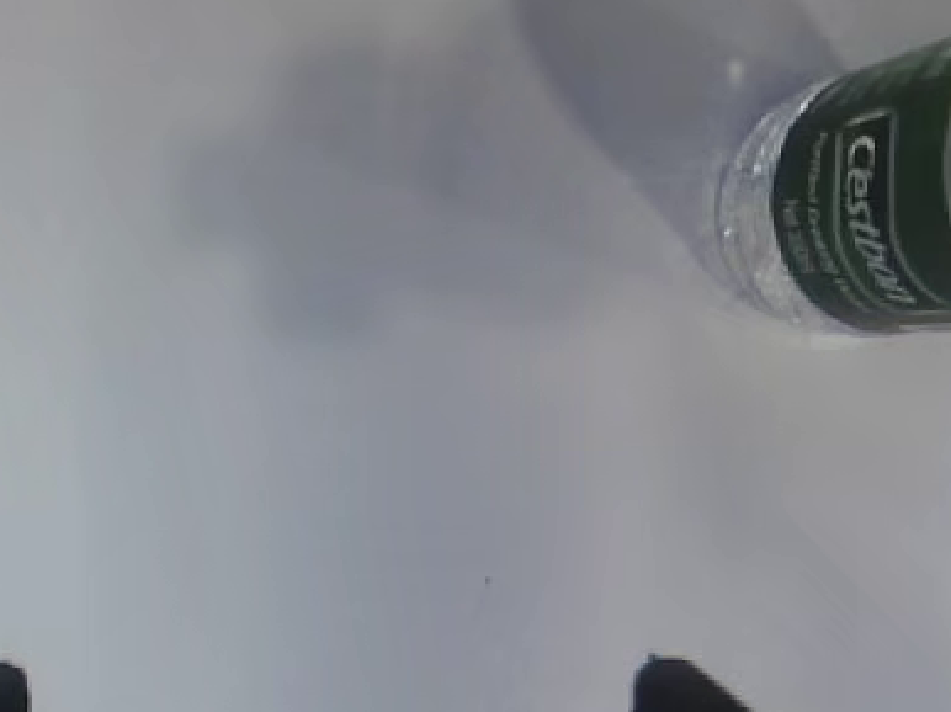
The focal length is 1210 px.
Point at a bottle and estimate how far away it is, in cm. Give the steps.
Position in the image: (917, 193)
Edges: (907, 55), (907, 328)
Apparent size = 328 − 55 = 273 px
Physical size ≈ 5.4 cm
Distance from the camera = focal length × physical size / apparent size = 1210 × 5.4 / 273 = 23.9 cm
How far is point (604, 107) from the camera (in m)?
0.288
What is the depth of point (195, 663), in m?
0.274
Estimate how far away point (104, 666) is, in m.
0.270
